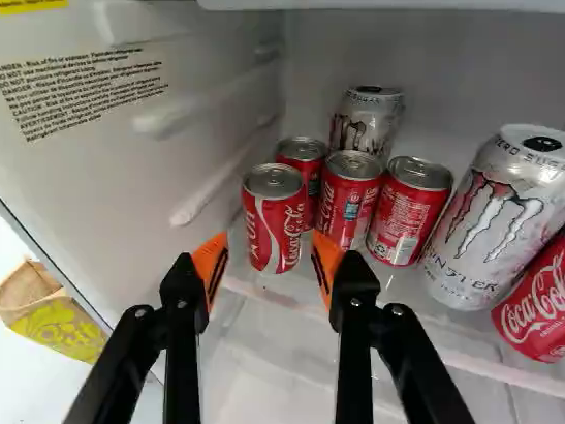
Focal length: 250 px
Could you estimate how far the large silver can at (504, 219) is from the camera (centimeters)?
16 cm
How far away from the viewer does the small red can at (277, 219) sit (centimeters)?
21 cm
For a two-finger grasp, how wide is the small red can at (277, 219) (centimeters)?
5 cm
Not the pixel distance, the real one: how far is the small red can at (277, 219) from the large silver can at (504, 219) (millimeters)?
157 mm
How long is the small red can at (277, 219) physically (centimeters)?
11 cm
